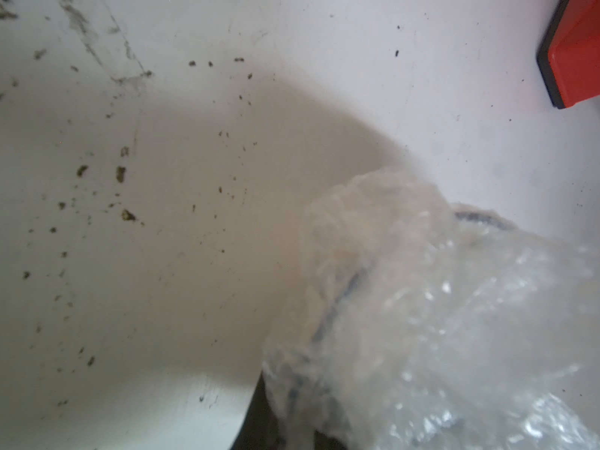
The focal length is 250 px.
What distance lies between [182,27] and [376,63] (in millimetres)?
91

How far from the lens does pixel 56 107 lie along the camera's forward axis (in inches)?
2.94

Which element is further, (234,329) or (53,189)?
(234,329)

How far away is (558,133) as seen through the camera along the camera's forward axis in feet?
0.786

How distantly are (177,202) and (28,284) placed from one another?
0.159ft

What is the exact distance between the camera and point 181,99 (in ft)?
0.294

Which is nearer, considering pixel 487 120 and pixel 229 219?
pixel 229 219

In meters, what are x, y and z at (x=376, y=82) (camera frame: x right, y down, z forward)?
(0.039, -0.068, 0.129)

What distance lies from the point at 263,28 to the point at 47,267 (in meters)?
0.110

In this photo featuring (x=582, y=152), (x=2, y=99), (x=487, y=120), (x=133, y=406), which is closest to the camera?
(x=2, y=99)

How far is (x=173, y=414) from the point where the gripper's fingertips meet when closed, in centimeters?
5.3

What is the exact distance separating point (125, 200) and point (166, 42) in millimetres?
53

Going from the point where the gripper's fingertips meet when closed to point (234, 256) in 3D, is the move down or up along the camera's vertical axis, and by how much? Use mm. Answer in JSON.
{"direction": "up", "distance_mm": 38}

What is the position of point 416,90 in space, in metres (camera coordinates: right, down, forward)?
(0.066, -0.071, 0.143)

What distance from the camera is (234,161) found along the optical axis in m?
0.100

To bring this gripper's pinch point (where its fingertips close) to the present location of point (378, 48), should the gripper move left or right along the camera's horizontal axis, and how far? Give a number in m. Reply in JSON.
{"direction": "right", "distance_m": 0.041}

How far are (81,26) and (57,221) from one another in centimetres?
5.7

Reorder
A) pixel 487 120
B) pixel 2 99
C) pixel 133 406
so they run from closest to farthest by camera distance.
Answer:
pixel 2 99
pixel 133 406
pixel 487 120

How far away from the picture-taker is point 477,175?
0.180 m

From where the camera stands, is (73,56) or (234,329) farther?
(234,329)

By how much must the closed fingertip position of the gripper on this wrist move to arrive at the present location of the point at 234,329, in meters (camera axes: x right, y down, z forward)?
(-0.027, -0.008, 0.012)

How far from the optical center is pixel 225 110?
97 millimetres

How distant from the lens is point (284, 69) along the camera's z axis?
106mm

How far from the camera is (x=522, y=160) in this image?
211mm

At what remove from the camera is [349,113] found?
0.404ft

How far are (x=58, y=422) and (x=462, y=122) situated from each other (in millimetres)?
240

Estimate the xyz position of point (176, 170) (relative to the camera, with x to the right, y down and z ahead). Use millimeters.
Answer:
(-45, -19, 91)
